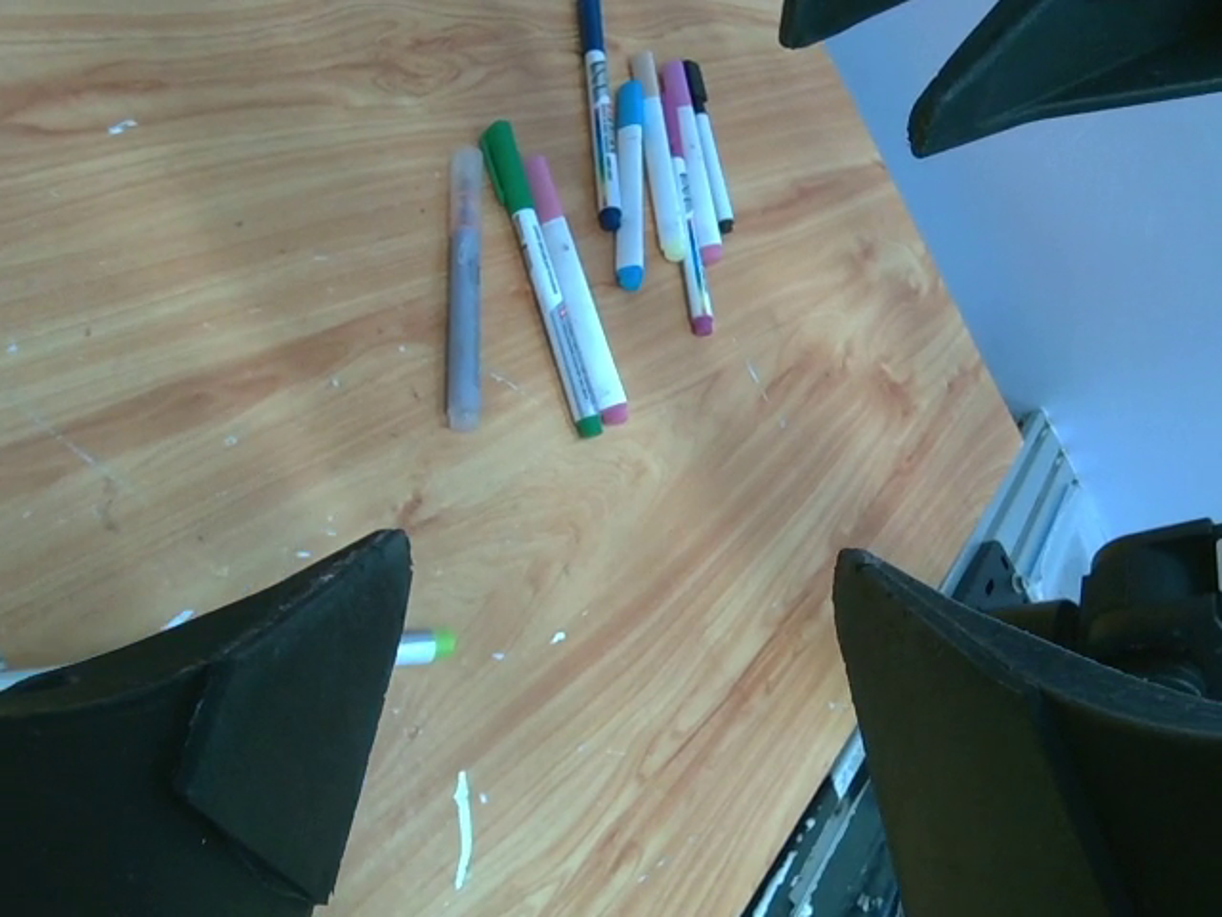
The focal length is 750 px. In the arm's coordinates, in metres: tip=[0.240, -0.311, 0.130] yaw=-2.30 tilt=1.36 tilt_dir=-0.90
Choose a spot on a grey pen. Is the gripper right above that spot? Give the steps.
Grey pen: pixel (463, 287)
Where the gripper would land: (387, 644)
Error right in the picture ≈ 0.003 m
Error up in the picture ≈ 0.132 m
Picture right, in the arm's axes = (cos(yaw), sin(yaw)) = (cos(-2.30), sin(-2.30)) = (-0.666, -0.746)
Picture up, in the arm's axes = (-sin(yaw), cos(yaw)) = (0.746, -0.666)
Move = error right × picture right + error up × picture up = 0.003 × (-0.666, -0.746) + 0.132 × (0.746, -0.666) = (0.096, -0.090) m
New position = tip + move = (0.240, -0.311) + (0.096, -0.090) = (0.336, -0.401) m
Length of the move = √(0.096² + (-0.090)²) = 0.132 m
Lined up (within 0.02 m)? 0.132 ≥ 0.02, so no
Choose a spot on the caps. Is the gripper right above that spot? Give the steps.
Caps: pixel (501, 157)
Where the gripper would land: (387, 644)
Error right in the picture ≈ 0.011 m
Error up in the picture ≈ 0.202 m
Picture right, in the arm's axes = (cos(yaw), sin(yaw)) = (cos(-2.30), sin(-2.30)) = (-0.666, -0.746)
Picture up, in the arm's axes = (-sin(yaw), cos(yaw)) = (0.746, -0.666)
Move = error right × picture right + error up × picture up = 0.011 × (-0.666, -0.746) + 0.202 × (0.746, -0.666) = (0.143, -0.143) m
New position = tip + move = (0.240, -0.311) + (0.143, -0.143) = (0.383, -0.454) m
Length of the move = √(0.143² + (-0.143)²) = 0.202 m
Lined up (within 0.02 m)? 0.202 ≥ 0.02, so no
